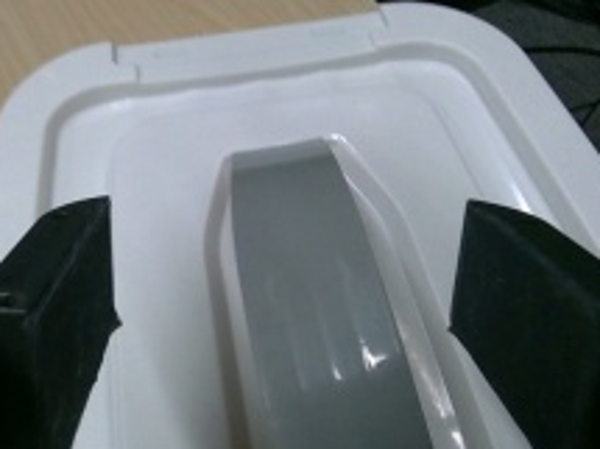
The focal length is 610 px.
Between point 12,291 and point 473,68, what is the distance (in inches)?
6.50

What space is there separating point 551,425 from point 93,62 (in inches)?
6.44

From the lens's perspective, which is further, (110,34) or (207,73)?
(110,34)

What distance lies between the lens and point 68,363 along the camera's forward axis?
0.249 ft

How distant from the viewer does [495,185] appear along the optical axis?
182mm

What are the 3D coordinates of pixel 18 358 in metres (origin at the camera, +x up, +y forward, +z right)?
(-0.015, 0.065, -0.031)

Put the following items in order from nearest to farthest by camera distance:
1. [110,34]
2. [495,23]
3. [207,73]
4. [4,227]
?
[4,227] → [207,73] → [110,34] → [495,23]

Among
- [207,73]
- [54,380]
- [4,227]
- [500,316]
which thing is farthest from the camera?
[207,73]

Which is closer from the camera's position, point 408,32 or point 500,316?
point 500,316

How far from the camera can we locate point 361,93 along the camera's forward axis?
7.74 inches

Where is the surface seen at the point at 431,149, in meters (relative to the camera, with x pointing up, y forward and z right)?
(0.023, 0.189, 0.039)

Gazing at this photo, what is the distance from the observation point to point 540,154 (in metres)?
0.176

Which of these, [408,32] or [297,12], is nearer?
[408,32]

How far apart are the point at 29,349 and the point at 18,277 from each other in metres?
0.011

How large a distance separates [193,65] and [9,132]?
0.061 metres

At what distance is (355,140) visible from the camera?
0.189 meters

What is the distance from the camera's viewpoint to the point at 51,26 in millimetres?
401

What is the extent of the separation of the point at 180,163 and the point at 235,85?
0.111ft

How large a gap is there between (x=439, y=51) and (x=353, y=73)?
0.028 m

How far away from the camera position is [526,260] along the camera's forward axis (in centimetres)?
8.6

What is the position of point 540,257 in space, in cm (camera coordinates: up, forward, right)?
(-0.4, 8.3, 3.1)

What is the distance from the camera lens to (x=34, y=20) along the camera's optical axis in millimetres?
404

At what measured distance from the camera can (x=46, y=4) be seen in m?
0.415
